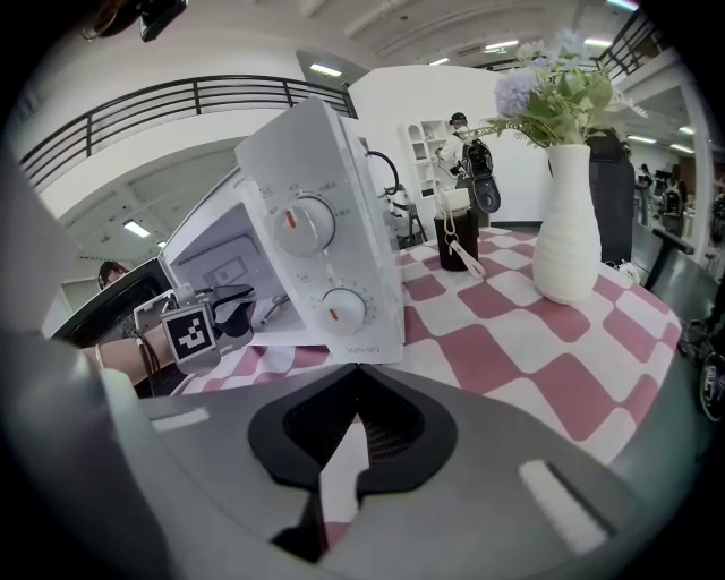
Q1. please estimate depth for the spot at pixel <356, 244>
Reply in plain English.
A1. The spot at pixel <356, 244> has a depth from the camera of 114 mm.

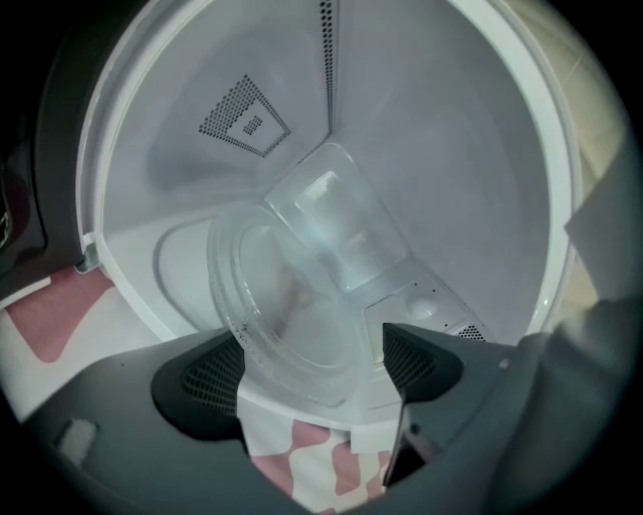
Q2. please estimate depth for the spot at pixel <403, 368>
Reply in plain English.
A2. The spot at pixel <403, 368> has a depth from the camera of 57 mm.

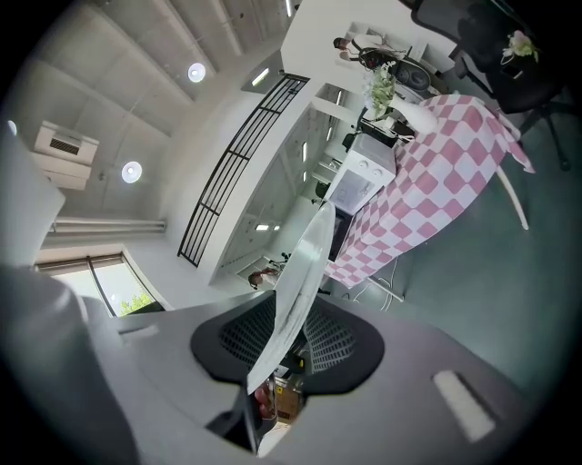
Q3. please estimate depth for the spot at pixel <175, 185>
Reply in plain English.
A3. The spot at pixel <175, 185> has a depth from the camera of 2378 mm.

